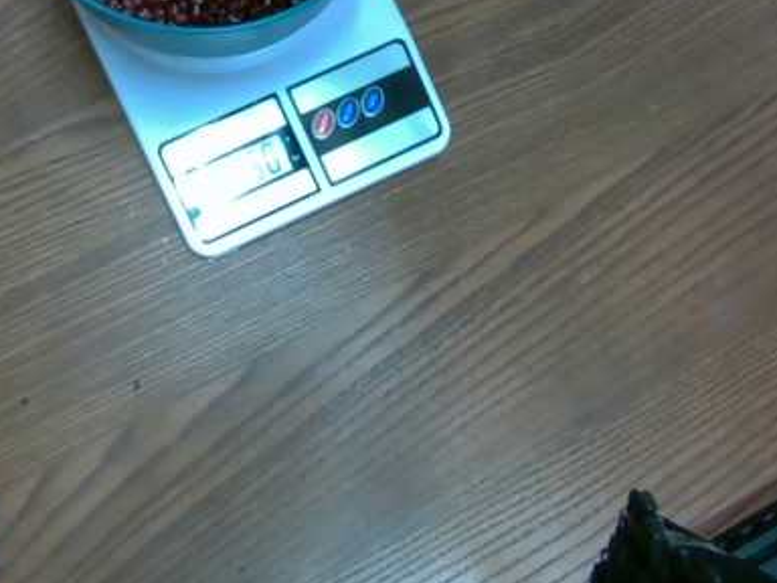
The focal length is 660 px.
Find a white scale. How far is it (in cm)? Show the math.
Pixel: (276, 126)
Edges: (139, 135), (399, 14)
Size in the image = sqrt((399 - 139)^2 + (135 - 14)^2) = 287 px
True size: about 15.0 cm
Depth = focal length * true size / size in the image = 660 * 15.0 / 287 = 34.5 cm
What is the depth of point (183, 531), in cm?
34.1
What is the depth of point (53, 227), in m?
0.347
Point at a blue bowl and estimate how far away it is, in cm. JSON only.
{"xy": [245, 37], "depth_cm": 27.5}
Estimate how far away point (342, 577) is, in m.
0.345
